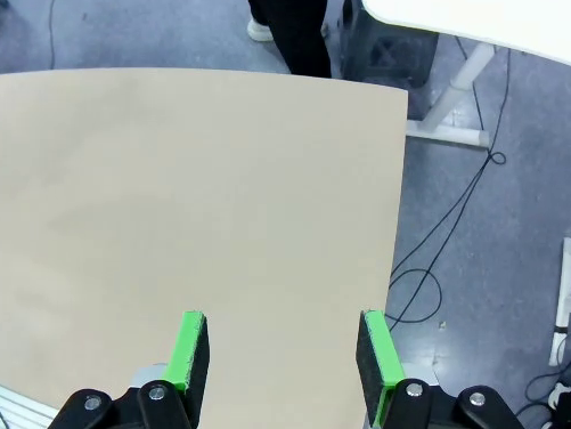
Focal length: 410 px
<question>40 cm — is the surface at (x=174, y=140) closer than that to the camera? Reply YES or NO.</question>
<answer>NO</answer>
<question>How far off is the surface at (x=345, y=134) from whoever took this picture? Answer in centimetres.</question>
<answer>60.0 cm.</answer>
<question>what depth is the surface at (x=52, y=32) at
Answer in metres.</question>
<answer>That's 1.702 m.</answer>
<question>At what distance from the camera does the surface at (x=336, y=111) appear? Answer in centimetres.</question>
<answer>That's 60.6 cm.</answer>
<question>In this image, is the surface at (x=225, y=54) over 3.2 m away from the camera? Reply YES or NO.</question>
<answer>NO</answer>
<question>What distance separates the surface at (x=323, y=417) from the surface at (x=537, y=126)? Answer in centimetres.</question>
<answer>I get 148.0 cm.</answer>
